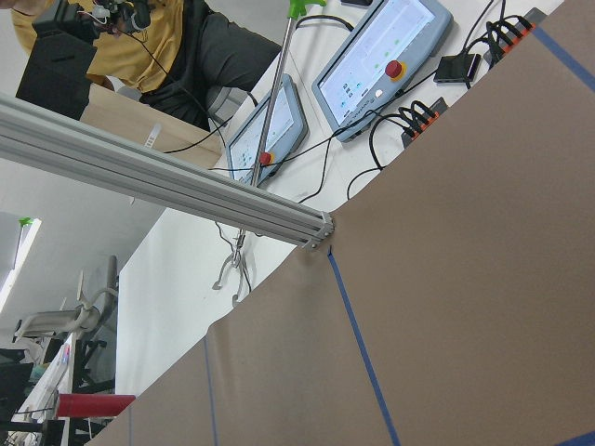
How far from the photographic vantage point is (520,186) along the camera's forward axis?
1.566ft

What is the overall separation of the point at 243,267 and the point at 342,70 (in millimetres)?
518

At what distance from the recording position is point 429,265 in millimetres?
541

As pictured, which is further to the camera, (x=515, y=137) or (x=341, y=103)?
(x=341, y=103)

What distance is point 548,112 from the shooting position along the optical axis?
47.3cm

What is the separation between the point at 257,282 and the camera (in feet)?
3.31

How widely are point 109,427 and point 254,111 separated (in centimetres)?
97.2

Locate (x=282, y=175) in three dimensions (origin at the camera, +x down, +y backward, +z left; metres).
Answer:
(-0.113, -1.044, 0.040)

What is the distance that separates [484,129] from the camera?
529mm

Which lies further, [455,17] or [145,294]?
[145,294]

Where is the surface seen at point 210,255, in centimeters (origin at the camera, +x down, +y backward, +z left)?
(9.8, -122.3, 25.1)

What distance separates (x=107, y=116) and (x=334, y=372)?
3.014 ft

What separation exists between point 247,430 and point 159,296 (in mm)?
796

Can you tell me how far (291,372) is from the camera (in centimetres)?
68.6

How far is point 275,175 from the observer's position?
1066 mm

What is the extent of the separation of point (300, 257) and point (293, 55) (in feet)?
2.13

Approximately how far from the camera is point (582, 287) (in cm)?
40.6

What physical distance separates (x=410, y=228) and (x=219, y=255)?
0.71m

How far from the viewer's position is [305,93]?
3.469 ft

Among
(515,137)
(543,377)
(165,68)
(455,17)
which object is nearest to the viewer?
(543,377)

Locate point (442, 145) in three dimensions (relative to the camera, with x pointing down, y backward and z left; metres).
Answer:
(-0.101, -0.570, -0.191)

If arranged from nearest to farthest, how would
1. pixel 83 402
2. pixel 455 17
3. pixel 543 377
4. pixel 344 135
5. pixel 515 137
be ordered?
pixel 543 377, pixel 515 137, pixel 455 17, pixel 344 135, pixel 83 402

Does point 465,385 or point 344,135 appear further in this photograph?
point 344,135
